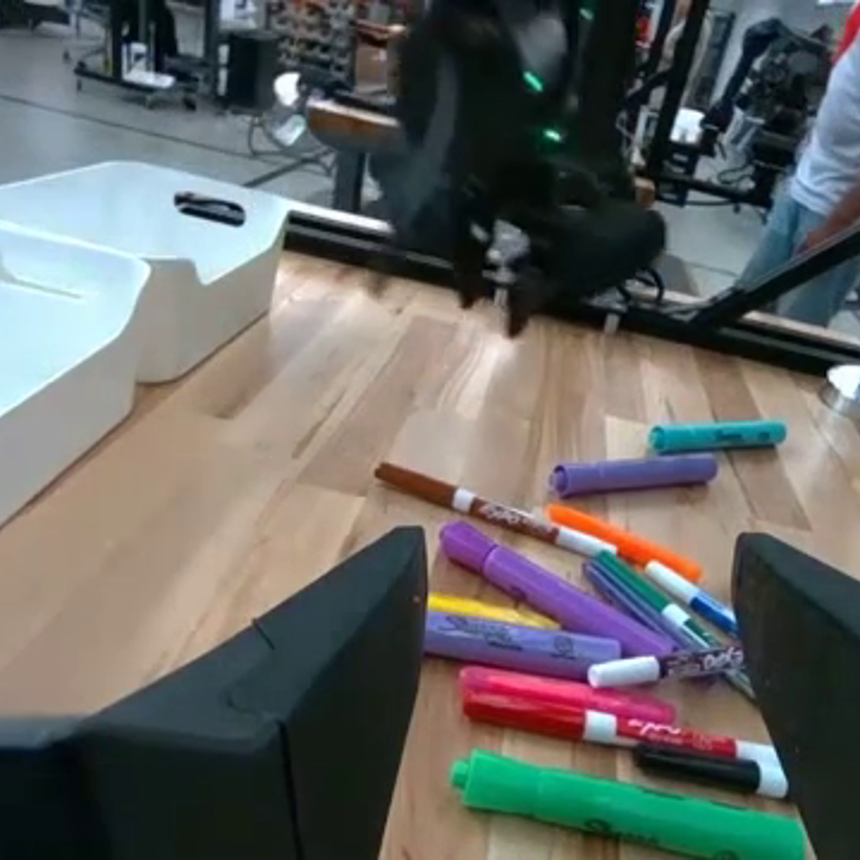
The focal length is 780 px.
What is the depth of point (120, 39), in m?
4.702
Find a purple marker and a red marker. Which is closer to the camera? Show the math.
Purple marker: at (490, 560), depth ≈ 36.4 cm
Red marker: at (545, 717), depth ≈ 28.9 cm
Compare the depths: 28.9 < 36.4
Closer: red marker
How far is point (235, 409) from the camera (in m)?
0.459
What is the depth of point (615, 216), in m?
0.426
